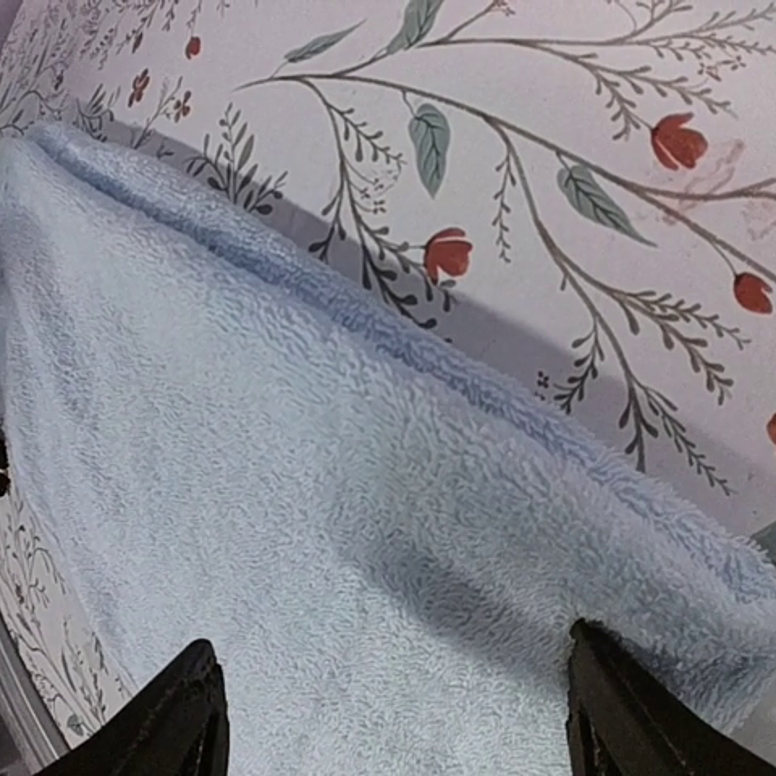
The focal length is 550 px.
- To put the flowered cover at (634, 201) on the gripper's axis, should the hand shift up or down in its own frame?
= up
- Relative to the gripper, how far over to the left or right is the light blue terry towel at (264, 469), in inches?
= 1.3 to the left
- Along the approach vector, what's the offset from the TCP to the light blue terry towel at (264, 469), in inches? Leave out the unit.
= 2.1
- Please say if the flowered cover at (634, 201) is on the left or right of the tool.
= right
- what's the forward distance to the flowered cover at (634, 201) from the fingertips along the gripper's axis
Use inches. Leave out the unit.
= 1.4
